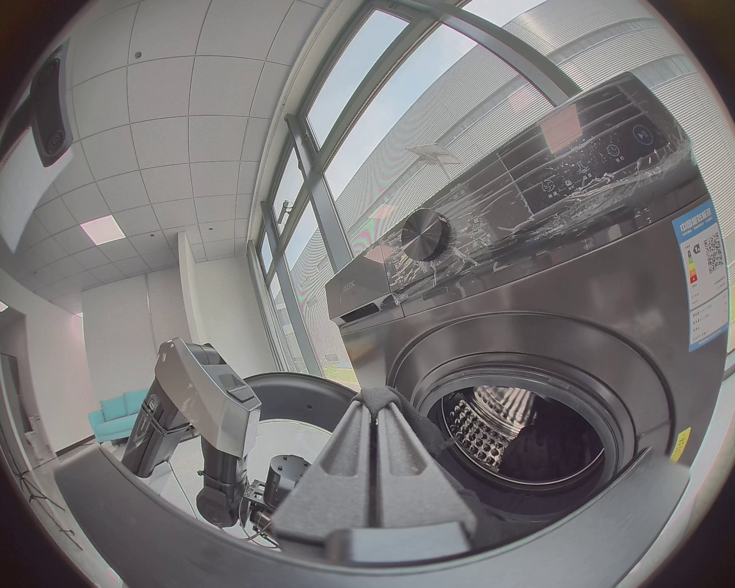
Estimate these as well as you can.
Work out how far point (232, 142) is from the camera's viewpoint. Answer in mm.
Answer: Maybe 1627 millimetres.
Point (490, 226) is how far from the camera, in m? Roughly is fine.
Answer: Its depth is about 0.16 metres.
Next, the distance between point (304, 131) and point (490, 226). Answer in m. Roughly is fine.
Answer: Around 2.21 metres, point to point.
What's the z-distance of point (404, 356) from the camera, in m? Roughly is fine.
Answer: 0.30 metres.
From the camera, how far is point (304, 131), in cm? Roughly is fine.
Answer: Close to 157 centimetres.
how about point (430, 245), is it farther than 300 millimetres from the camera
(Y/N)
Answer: N
